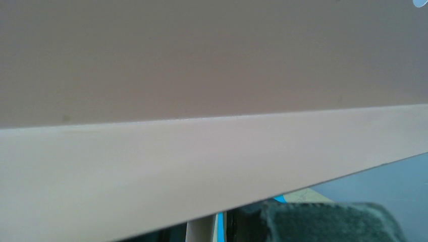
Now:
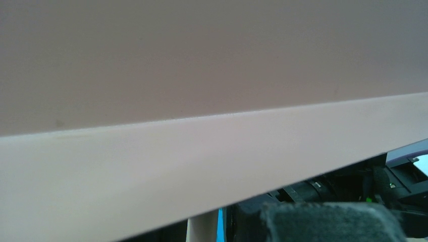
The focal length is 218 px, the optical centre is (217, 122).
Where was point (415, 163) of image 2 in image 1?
out of view
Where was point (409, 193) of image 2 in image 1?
out of view
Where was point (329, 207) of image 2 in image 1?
on the gripper
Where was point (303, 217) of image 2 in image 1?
on the gripper
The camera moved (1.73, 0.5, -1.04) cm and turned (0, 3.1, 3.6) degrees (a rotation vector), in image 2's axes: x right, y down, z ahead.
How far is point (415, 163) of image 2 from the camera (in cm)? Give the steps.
Same point in image 1: out of view, so can't triangulate
Estimated depth ~ 26.0 cm
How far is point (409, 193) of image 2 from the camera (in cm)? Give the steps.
Same point in image 1: out of view, so can't triangulate
Estimated depth ~ 23.2 cm
